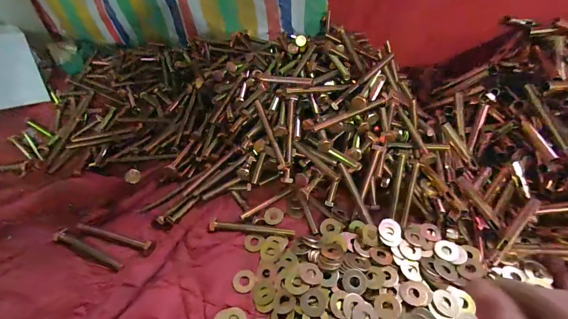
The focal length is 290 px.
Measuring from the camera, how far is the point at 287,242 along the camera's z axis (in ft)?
1.100

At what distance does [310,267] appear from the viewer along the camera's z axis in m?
0.295

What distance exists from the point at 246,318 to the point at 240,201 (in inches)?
5.76

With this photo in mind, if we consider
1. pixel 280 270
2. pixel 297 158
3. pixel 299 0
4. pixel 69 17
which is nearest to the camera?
pixel 280 270

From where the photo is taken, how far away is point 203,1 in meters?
0.554

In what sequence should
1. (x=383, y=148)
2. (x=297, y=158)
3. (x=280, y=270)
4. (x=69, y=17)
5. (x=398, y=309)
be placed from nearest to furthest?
(x=398, y=309)
(x=280, y=270)
(x=383, y=148)
(x=297, y=158)
(x=69, y=17)

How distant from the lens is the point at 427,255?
0.316m

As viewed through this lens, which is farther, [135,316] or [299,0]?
[299,0]

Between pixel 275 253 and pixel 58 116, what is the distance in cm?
49.5

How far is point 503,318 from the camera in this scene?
191 mm

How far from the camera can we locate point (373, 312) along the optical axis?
0.274m

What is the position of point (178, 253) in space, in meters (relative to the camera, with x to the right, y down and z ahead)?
(-0.120, 0.108, 0.329)

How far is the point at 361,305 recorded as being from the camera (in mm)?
278

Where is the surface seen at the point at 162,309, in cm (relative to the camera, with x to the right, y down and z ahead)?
(-12.0, 14.8, 28.3)

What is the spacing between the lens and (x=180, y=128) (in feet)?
1.580

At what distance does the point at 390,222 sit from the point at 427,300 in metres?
0.087

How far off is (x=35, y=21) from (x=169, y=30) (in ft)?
1.040

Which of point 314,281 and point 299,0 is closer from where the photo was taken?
point 314,281

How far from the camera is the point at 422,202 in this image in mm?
356

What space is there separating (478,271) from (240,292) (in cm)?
25.1

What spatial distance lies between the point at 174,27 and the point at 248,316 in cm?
59.4

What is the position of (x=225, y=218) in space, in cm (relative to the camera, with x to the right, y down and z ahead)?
(-7.3, 7.3, 35.9)
